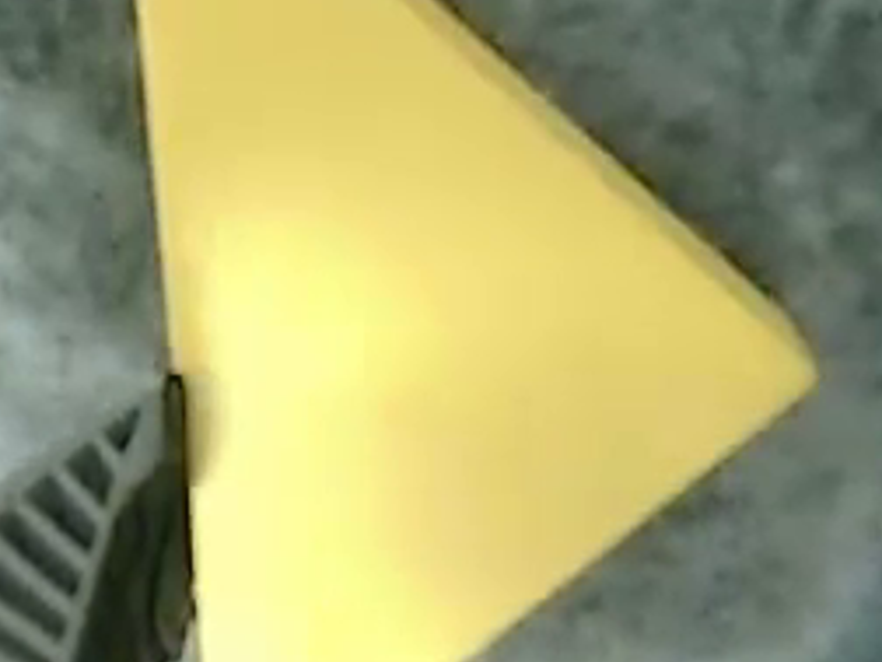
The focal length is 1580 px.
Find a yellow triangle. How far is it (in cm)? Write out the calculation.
Position in the image: (460, 355)
Edge pixels: (167, 290), (696, 239)
Size in pixels = √((696 − 167)² + (290 − 239)²) = 531 px
Real size ≈ 3.8 cm
Depth = focal length × real size ÷ size in pixels = 1580 × 3.8 ÷ 531 = 11.3 cm
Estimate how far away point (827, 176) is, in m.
0.121
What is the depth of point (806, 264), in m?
0.124
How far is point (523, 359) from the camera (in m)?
0.115
